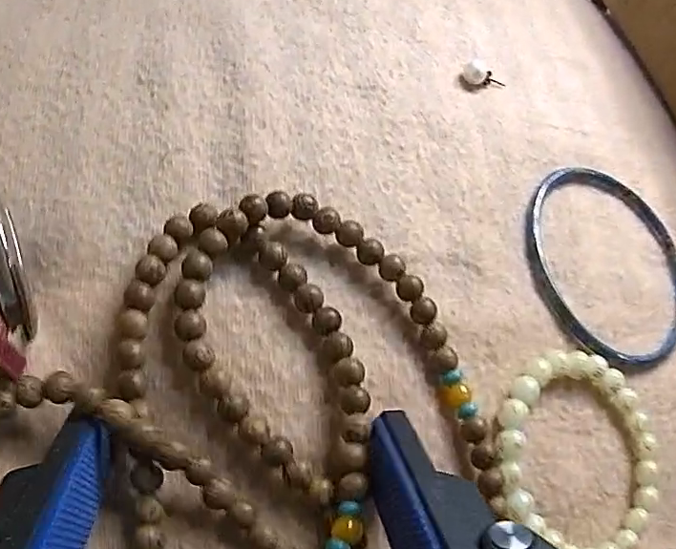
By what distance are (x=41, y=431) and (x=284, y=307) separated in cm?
6.0

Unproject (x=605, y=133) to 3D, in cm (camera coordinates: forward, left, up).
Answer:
(21.2, -10.8, 5.4)

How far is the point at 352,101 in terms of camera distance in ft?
0.56

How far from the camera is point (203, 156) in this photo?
14.4cm

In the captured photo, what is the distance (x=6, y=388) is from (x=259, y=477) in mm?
55

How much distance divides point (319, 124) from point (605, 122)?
12.8 centimetres

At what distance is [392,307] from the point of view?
0.14 meters

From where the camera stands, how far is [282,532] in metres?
0.11

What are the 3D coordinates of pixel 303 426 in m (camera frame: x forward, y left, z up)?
(0.124, 0.007, -0.033)

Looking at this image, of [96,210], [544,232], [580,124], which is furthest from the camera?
[580,124]

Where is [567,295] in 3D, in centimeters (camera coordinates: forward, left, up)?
(16.7, -6.9, -0.6)

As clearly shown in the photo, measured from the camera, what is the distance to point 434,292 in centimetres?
15.1

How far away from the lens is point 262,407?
12.2cm

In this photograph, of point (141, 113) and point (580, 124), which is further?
point (580, 124)

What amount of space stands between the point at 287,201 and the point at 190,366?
46 millimetres

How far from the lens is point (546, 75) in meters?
0.21

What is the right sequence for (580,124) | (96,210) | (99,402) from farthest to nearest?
(580,124) → (96,210) → (99,402)

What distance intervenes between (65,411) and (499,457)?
0.326 ft

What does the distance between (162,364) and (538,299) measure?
0.343 ft

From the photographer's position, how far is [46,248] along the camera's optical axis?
12.0 cm

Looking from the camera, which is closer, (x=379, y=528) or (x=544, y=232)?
(x=379, y=528)

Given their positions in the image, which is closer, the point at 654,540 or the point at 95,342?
the point at 95,342

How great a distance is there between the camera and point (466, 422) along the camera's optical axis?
13.5 cm
